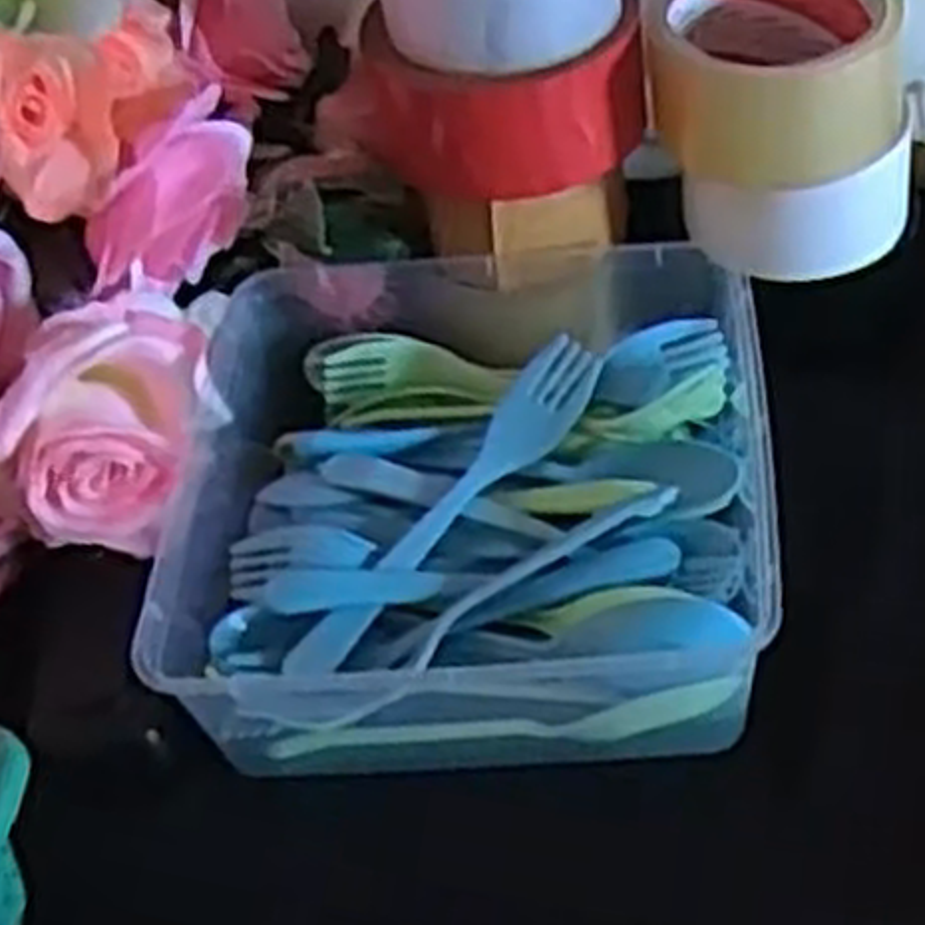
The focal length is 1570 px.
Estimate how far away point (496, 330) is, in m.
0.541
